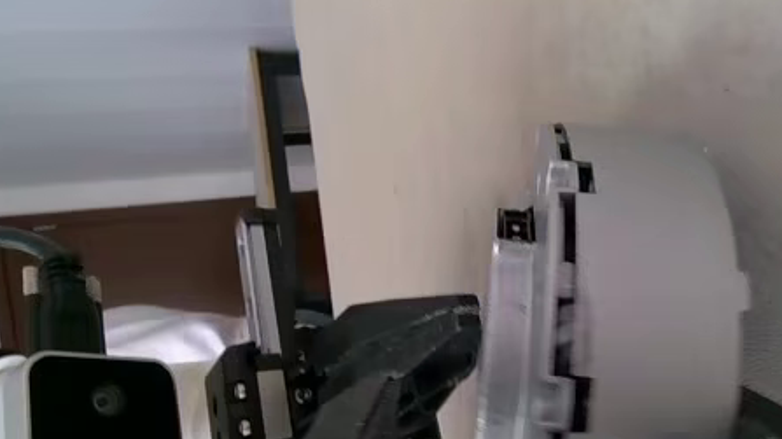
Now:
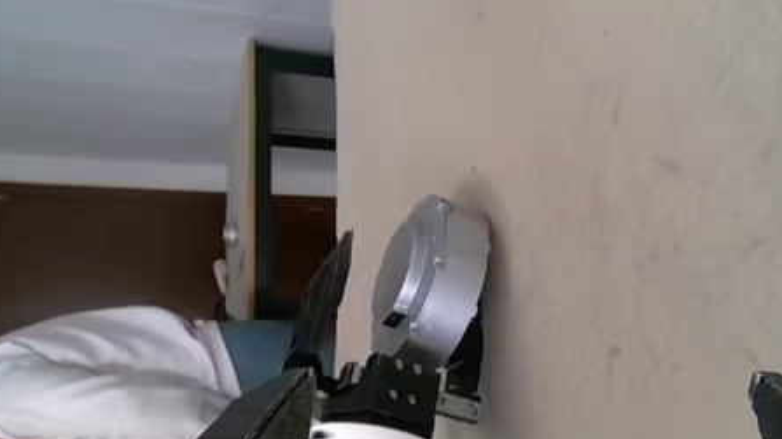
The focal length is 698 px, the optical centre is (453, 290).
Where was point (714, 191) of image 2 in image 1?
hidden
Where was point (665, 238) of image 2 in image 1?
hidden
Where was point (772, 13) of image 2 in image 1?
[556, 60]
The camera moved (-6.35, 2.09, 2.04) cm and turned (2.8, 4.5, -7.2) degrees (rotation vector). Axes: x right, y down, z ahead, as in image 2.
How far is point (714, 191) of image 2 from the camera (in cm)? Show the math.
Same point in image 1: hidden, so can't triangulate
Depth by eye ~ 20.7 cm
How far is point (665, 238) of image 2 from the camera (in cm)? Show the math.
Same point in image 1: hidden, so can't triangulate
Depth by eye ~ 22.7 cm
